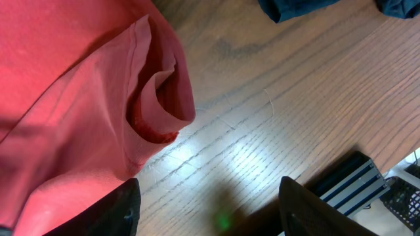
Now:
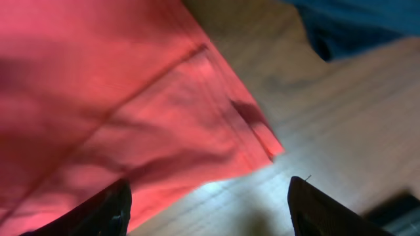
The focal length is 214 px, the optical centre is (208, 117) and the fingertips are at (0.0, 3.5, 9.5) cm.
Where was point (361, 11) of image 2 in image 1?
out of view
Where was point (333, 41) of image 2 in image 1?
[282, 0]
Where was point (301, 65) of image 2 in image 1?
[252, 27]
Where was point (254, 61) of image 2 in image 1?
[202, 24]
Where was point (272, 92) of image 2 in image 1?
[223, 57]
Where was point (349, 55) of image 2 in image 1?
[297, 13]
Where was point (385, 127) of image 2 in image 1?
[334, 88]
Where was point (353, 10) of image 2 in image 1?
out of view
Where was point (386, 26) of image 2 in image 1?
out of view
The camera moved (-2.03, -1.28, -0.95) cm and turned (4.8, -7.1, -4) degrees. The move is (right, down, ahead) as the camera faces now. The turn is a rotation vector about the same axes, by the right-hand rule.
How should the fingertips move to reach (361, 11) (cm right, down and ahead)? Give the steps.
Same point in image 1: out of view, so can't triangulate
Depth by eye ≈ 15.0 cm
Right of the camera ≈ 10.9 cm
Down from the camera ≈ -7.5 cm
From the fingertips = (right, down, depth) - fingertips = (10.9, -7.5, 15.0) - (0.0, 3.5, 9.5) = (10.9, -11.0, 5.5) cm
Between the fingers? no
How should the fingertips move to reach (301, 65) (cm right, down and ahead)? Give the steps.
Same point in image 1: (252, 27)
Lens distortion: small
Corrected for the turn = (252, 27) rotated by (-4.8, 7.1, 4) degrees = (284, 49)
Parallax in x = 284 - 301 = -17 px
Pixels from centre = 284 - 208 = 76 px
Depth = (focal length · move right - pixels from centre · move ahead) / parallax = (214 · (-2.03) - 76 · (-0.95)) / (-17) = (-434.42 - (-72.2)) / (-17) = -362.22 / (-17) = 21.3 cm
Right of the camera = (x - centre x) · depth / focal length = (301 - 208) · 21.3 / 214 = 9.3 cm
Down from the camera = (y - centre y) · depth / focal length = (65 - 117) · 21.3 / 214 = -5.2 cm
From the fingertips = (right, down, depth) - fingertips = (9.3, -5.2, 21.3) - (0.0, 3.5, 9.5) = (9.3, -8.7, 11.8) cm
Between the fingers? no
